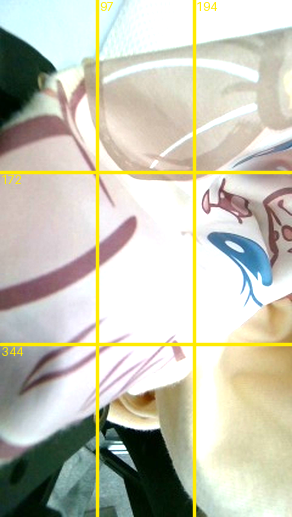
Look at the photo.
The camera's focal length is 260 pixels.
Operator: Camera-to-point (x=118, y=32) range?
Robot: Its depth is about 0.163 metres.
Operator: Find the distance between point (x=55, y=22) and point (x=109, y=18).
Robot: 0.033 metres or so.
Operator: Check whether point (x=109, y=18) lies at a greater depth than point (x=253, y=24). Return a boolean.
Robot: false
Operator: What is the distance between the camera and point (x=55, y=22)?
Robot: I'd say 0.154 metres.
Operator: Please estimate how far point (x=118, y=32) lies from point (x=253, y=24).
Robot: Around 0.114 metres.
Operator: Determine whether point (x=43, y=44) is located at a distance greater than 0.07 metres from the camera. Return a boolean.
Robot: true
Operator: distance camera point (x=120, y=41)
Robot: Looks like 0.164 metres.
